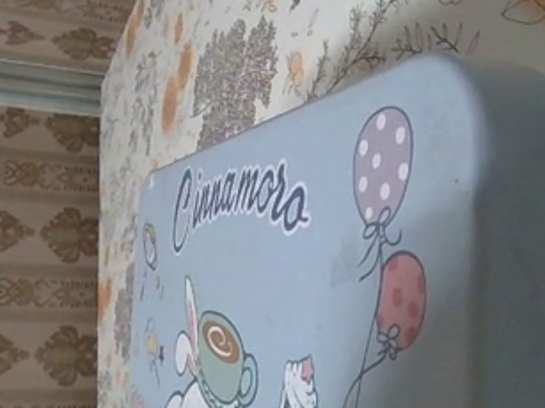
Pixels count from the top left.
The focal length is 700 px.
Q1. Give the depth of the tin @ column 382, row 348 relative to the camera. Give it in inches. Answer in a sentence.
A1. The camera sees the tin @ column 382, row 348 at a depth of 3.8 inches.

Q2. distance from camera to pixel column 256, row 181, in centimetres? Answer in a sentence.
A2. In this image, the depth of pixel column 256, row 181 is roughly 14.0 centimetres.

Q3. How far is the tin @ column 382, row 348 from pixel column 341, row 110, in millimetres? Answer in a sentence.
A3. In the real scene, the tin @ column 382, row 348 and pixel column 341, row 110 are separated by 38 millimetres, point to point.

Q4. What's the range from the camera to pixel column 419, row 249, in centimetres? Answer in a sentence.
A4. From where the picture was taken, pixel column 419, row 249 is about 9.0 centimetres away.

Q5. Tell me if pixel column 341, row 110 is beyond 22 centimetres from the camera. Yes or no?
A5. No

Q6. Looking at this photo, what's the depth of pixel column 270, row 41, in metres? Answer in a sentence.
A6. The estimated depth of pixel column 270, row 41 from the camera is 0.339 metres.

